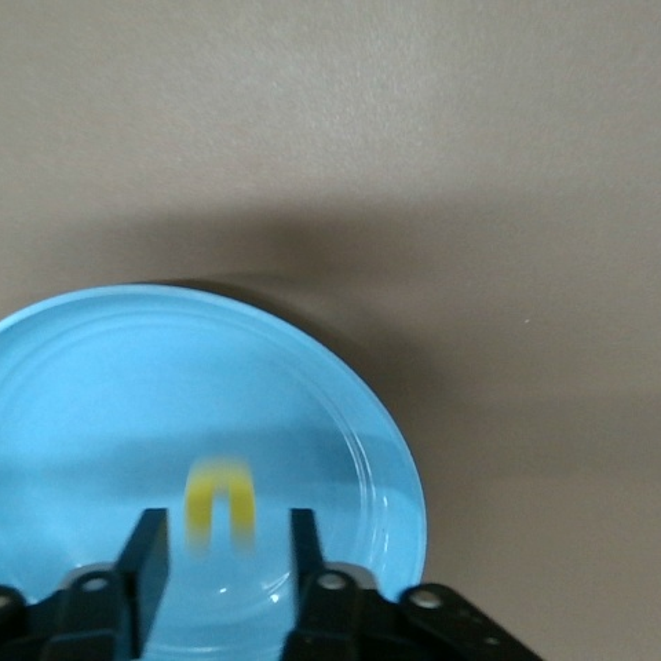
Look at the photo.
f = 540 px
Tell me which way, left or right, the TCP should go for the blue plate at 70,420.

left

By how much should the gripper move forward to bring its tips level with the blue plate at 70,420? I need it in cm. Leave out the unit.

4.7

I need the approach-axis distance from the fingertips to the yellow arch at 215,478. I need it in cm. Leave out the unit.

4.8

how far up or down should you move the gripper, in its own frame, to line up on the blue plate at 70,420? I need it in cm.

2.5 up

